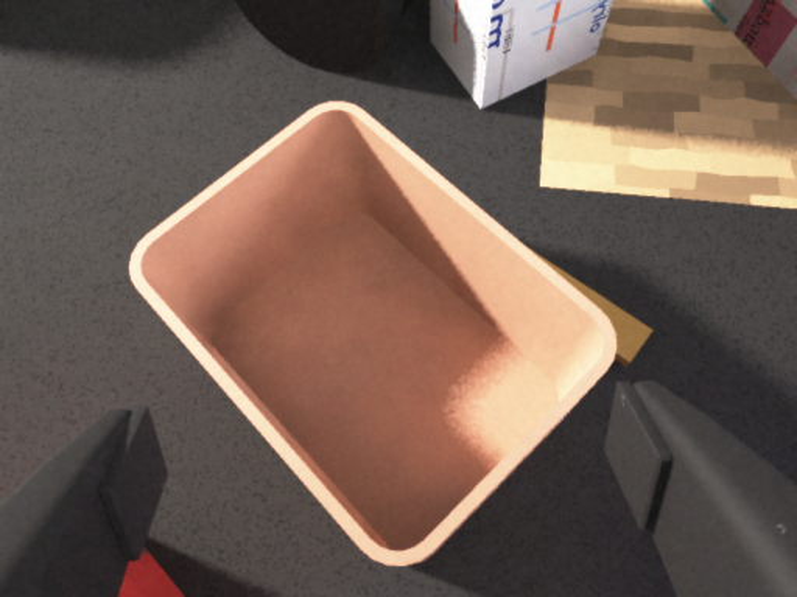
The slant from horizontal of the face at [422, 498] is 0 deg.
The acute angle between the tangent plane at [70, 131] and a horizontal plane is 0 deg.
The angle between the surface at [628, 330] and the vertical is 90 deg.
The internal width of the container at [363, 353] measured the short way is 7.5 cm.
